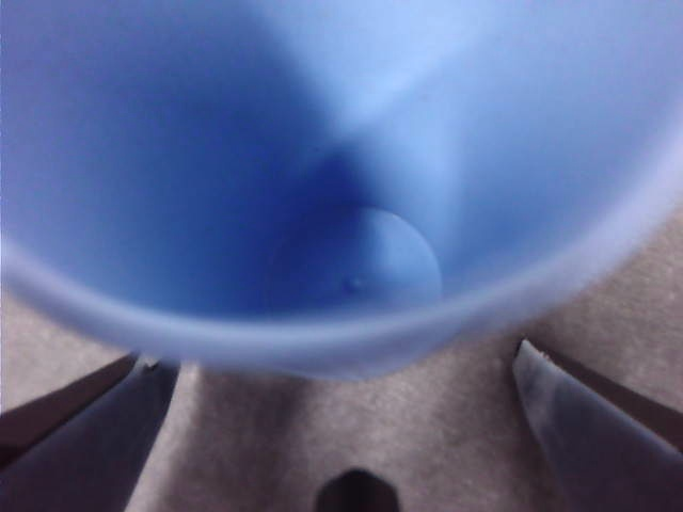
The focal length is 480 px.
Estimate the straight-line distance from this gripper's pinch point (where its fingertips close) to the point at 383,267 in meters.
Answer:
0.025

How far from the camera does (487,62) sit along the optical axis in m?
0.088

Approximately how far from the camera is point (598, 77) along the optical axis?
7.0 centimetres

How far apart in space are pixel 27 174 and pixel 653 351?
0.479ft

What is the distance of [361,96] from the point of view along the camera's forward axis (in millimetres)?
113

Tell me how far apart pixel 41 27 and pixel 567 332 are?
0.440 feet

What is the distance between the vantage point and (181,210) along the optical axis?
97mm

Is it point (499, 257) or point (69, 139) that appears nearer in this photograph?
point (69, 139)

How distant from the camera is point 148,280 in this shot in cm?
8.0

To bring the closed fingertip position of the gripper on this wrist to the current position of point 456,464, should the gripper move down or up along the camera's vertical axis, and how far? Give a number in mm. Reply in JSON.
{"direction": "down", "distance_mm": 28}

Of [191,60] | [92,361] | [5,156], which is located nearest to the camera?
[5,156]

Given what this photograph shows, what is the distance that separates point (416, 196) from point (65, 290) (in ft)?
0.287

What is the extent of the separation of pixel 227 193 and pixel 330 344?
6.2 centimetres

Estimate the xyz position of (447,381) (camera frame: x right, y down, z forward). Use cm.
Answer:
(2.7, 3.5, 13.2)

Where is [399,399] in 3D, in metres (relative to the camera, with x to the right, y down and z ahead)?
(0.013, 0.039, 0.131)

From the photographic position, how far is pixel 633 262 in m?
0.140

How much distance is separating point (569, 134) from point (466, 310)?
3.5 centimetres

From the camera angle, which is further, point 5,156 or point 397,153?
point 397,153

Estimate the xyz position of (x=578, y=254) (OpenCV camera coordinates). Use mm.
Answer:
(35, 0, 73)

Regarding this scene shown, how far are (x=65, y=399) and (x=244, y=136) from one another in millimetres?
65

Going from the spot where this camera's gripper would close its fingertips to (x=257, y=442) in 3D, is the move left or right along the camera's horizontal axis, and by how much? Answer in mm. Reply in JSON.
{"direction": "left", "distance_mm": 25}

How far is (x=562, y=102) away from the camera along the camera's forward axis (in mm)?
77

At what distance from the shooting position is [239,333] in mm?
62

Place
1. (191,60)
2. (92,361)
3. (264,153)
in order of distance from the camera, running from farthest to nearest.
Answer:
(92,361)
(264,153)
(191,60)

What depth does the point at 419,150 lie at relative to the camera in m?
0.117

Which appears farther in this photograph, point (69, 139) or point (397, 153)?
point (397, 153)

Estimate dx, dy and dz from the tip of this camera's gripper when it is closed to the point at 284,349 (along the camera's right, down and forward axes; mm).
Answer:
(-8, -14, -73)
